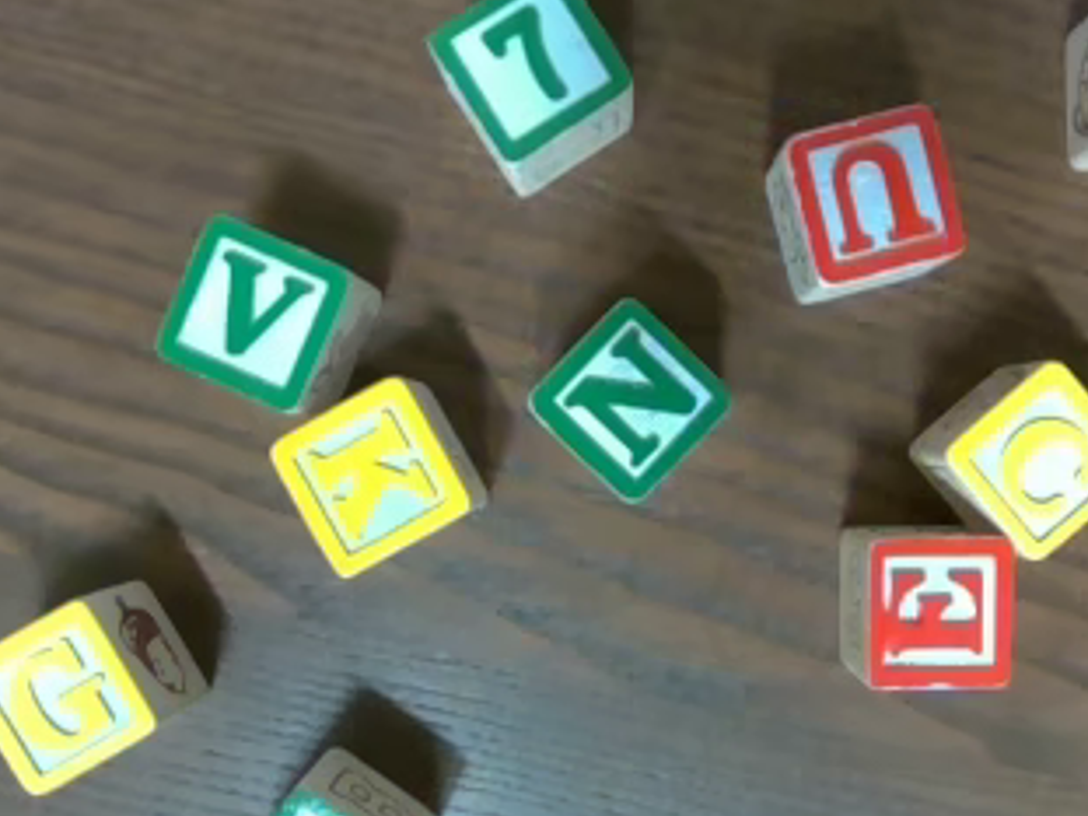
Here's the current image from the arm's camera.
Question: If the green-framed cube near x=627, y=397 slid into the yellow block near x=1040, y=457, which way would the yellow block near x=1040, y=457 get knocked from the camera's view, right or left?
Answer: right

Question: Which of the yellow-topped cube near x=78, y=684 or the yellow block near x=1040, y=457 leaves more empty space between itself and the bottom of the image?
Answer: the yellow block

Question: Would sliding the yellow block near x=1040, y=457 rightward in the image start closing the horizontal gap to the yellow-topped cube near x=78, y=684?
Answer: no

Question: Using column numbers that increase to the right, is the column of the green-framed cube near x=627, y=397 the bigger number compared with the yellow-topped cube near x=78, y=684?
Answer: yes

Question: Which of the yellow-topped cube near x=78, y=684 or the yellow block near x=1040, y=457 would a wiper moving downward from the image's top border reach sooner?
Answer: the yellow block

